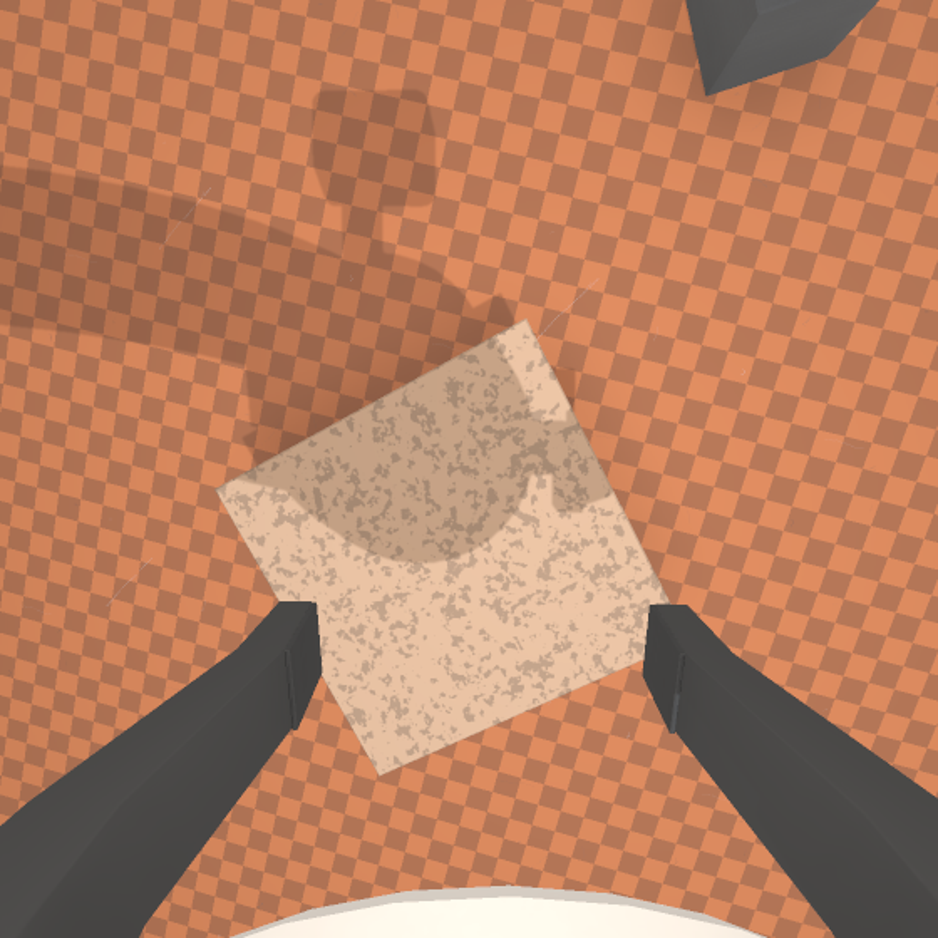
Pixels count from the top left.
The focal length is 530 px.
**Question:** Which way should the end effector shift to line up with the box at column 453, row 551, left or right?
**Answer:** left

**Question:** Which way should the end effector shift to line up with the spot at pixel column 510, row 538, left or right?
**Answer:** right

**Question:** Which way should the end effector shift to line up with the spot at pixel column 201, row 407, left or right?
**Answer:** left

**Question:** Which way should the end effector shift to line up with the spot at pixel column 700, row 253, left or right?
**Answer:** right

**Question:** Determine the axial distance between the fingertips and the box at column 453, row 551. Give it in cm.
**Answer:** 8.5

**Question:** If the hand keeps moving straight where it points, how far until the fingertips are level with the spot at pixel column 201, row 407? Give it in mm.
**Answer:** 162

